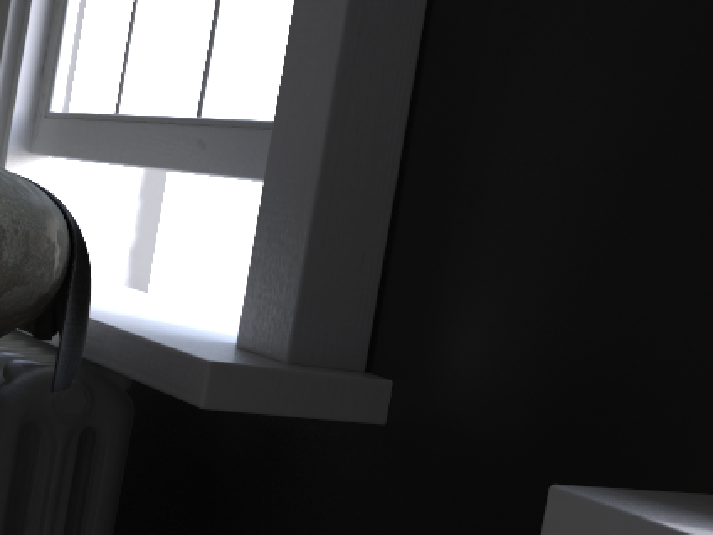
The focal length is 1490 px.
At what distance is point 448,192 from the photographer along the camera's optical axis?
216cm

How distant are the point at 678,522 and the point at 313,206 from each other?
3.44 ft

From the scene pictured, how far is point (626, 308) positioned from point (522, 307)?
21 centimetres

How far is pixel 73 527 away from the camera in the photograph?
2.71 meters

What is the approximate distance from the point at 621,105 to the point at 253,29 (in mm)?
1053

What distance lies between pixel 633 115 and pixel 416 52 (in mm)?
532

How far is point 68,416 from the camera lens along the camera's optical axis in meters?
2.57

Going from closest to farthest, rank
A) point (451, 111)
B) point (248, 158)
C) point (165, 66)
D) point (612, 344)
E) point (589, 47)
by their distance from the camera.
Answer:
point (612, 344) < point (589, 47) < point (451, 111) < point (248, 158) < point (165, 66)

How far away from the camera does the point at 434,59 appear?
2.24 m

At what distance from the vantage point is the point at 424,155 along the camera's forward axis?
2.23m

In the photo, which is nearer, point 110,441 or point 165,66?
point 110,441

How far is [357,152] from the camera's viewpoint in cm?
224

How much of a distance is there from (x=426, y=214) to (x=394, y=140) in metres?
0.14

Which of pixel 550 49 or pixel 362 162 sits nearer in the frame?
pixel 550 49

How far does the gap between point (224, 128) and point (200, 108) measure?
0.17 meters

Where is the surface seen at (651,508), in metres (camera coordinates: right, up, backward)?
(0.27, -0.22, -1.33)

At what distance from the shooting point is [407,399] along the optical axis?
2178 mm

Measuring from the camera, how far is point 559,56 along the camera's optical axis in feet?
6.48

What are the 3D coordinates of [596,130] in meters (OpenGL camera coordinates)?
(0.30, 0.18, -1.88)

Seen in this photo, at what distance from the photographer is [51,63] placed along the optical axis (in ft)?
11.8

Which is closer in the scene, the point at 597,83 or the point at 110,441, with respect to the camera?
the point at 597,83

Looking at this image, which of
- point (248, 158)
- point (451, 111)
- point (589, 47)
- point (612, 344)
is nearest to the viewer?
point (612, 344)

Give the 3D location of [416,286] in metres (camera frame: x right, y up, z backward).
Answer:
(0.09, -0.03, -2.20)
